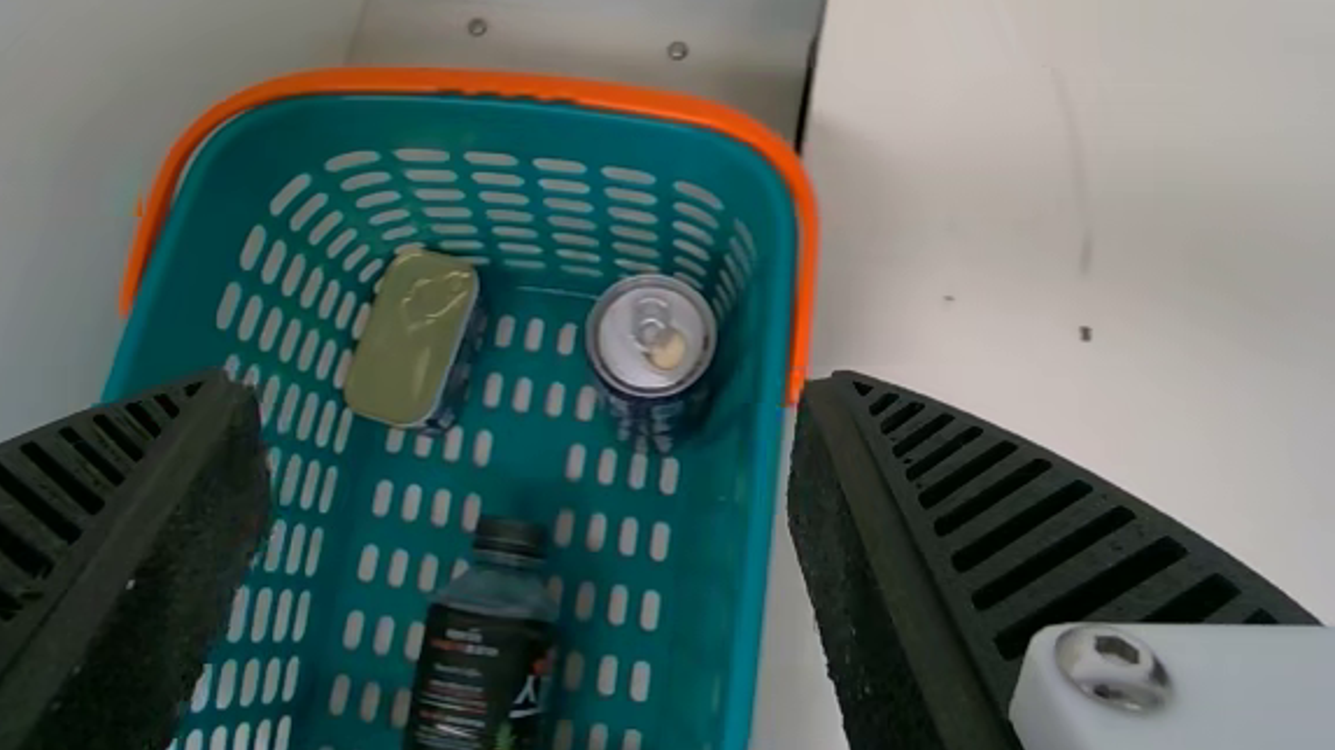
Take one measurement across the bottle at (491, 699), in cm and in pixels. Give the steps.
Actual size: about 6.4 cm
Opposite edges: (412, 684), (542, 710)
Apparent size = sqrt((542 - 412)^2 + (710 - 684)^2) = 133 px
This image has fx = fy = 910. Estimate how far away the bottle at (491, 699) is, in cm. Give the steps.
Depth = focal length * actual size / apparent size = 910 * 6.4 / 133 = 43.8 cm
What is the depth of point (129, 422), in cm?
10.4
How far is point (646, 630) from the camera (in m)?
0.495
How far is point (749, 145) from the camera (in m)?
0.368
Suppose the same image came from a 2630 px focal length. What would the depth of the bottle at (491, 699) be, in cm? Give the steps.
Depth = focal length * actual size / apparent size = 2630 * 6.4 / 133 = 126.6 cm
